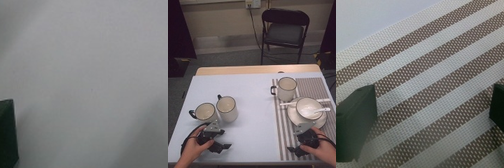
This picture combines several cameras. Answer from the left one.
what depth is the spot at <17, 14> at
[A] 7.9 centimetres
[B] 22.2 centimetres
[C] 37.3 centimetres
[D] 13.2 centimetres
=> [D]
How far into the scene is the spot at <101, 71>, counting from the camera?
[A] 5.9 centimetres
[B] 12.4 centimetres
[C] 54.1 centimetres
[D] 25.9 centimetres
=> [B]
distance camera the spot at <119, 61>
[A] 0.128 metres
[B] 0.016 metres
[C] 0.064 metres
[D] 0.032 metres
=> [A]
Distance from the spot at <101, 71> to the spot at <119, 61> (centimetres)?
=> 1.1 centimetres
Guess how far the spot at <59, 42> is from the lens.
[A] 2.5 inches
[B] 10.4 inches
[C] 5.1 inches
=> [C]
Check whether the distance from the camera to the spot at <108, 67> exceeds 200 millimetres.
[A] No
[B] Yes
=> [A]
